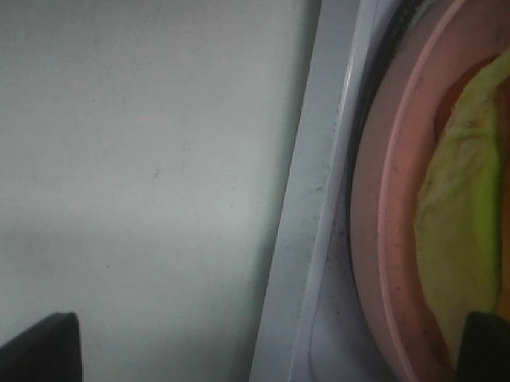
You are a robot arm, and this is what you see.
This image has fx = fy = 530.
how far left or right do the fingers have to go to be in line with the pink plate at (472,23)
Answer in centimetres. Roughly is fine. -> 9cm to the right to line up with the pink plate at (472,23).
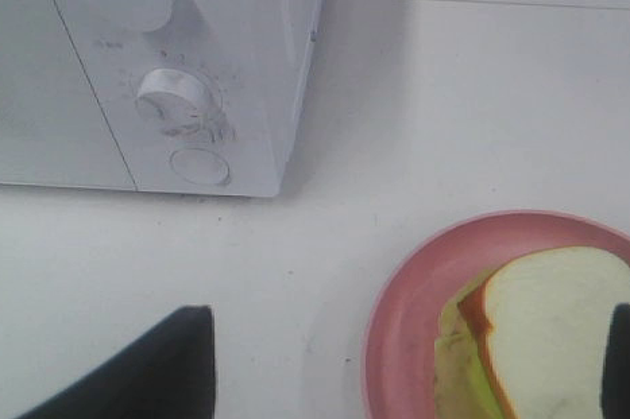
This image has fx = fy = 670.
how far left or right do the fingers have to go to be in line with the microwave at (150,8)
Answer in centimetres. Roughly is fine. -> 11cm to the left to line up with the microwave at (150,8).
